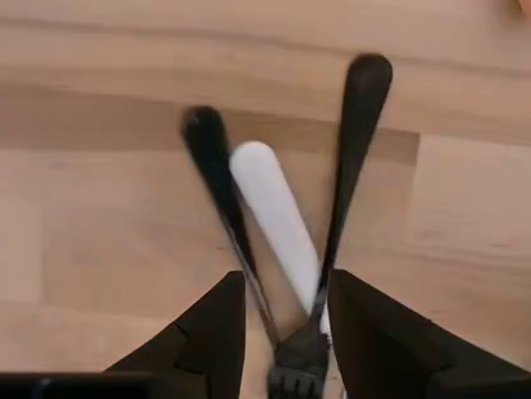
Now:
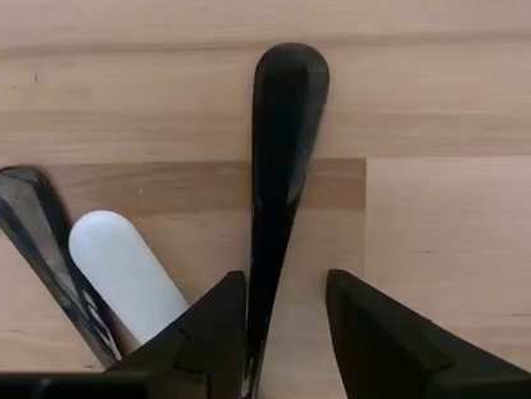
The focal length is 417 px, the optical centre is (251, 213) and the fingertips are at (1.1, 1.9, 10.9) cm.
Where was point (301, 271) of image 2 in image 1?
[369, 195]
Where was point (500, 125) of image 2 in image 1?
[499, 124]
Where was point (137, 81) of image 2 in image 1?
[285, 63]
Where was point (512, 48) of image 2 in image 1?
[511, 79]
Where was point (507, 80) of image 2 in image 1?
[506, 97]
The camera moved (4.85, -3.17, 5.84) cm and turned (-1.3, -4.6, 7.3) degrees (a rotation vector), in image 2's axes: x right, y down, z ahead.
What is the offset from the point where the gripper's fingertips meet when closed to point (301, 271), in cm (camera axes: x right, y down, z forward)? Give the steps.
In image 1: (369, 195)
Lens distortion: small
Corrected for the turn = (369, 195) rotated by (1.3, 4.6, -7.3) degrees = (402, 167)
Shift in y = 167 - 271 = -104 px
Pixels from centre = 167 - 213 = -46 px
Depth = (focal length × move down - pixels from centre × move ahead) / shift = (417 × (-3.17) - (-46) × 5.84) / (-104) = (-1321.89 - (-268.64)) / (-104) = -1053.25 / (-104) = 10.1 cm
Right of the camera = (x - centre x) × depth / focal length = (301 - 251) × 10.1 / 417 = 1.2 cm
Down from the camera = (y - centre y) × depth / focal length = (271 - 213) × 10.1 / 417 = 1.4 cm
From the fingertips = (right, down, depth) - fingertips = (1.2, 1.4, 10.1) - (1.1, 1.9, 10.9) = (0.1, -0.5, -0.8) cm
Between the fingers? yes
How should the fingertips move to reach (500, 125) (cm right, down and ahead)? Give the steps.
In image 1: (499, 124)
Lens distortion: small
Corrected for the turn = (499, 124) rotated by (1.3, 4.6, -7.3) degrees = (533, 74)
Shift in y = 74 - 125 = -51 px
Pixels from centre = 74 - 213 = -139 px
Depth = (focal length × move down - pixels from centre × move ahead) / shift = (417 × (-3.17) - (-139) × 5.84) / (-51) = (-1321.89 - (-811.76)) / (-51) = -510.13 / (-51) = 10.0 cm
Right of the camera = (x - centre x) × depth / focal length = (500 - 251) × 10.0 / 417 = 6.0 cm
Down from the camera = (y - centre y) × depth / focal length = (125 - 213) × 10.0 / 417 = -2.1 cm
From the fingertips = (right, down, depth) - fingertips = (6.0, -2.1, 10.0) - (1.1, 1.9, 10.9) = (4.9, -4.0, -0.9) cm
Between the fingers? no
